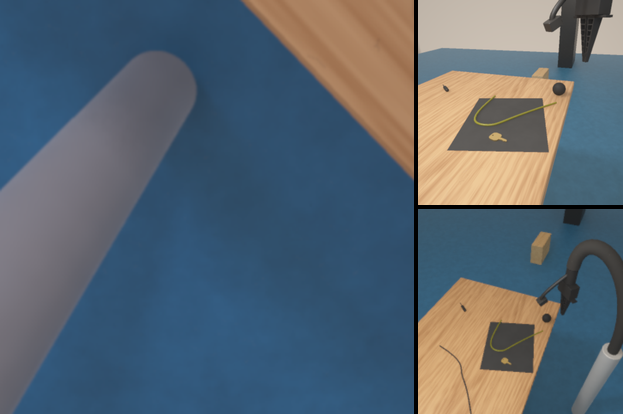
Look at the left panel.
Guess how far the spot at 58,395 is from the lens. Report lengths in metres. 1.205
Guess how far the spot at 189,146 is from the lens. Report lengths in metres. 1.017
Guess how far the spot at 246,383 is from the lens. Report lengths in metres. 1.150
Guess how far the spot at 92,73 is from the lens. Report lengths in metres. 0.999
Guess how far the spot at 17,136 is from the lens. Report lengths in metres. 1.048
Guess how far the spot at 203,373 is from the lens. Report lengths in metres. 1.153
